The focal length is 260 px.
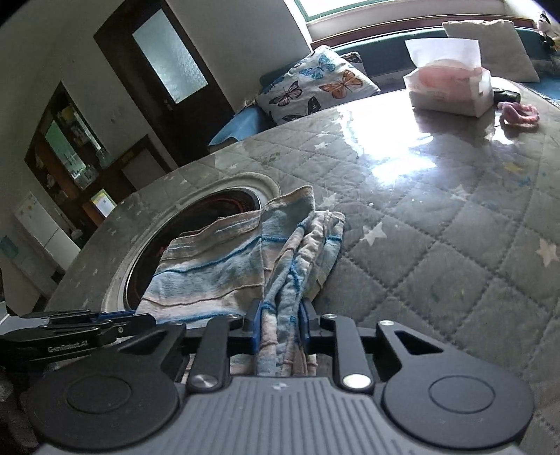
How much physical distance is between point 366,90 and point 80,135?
3436mm

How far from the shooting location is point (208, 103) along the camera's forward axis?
6.664 feet

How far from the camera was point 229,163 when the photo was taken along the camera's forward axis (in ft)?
1.561

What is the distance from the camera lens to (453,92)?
23.9cm

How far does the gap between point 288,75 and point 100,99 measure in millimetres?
2054

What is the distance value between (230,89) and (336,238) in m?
2.024

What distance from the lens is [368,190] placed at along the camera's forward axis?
23.5 cm

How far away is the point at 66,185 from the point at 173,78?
2.918 metres

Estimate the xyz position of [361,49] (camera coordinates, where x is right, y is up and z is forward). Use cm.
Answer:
(51.4, 121.2, 123.6)

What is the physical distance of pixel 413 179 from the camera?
21.5 cm

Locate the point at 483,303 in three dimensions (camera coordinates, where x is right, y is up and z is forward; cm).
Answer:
(11.9, -3.6, 11.4)

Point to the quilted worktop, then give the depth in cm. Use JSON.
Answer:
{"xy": [455, 224], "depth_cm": 16.1}

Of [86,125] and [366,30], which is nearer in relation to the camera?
[366,30]

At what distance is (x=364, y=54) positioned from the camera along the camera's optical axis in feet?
4.096

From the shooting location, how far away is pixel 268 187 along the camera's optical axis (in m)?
0.337

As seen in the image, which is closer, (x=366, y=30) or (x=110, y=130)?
(x=366, y=30)

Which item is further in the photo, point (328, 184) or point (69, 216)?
point (69, 216)

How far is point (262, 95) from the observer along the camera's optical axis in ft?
4.710
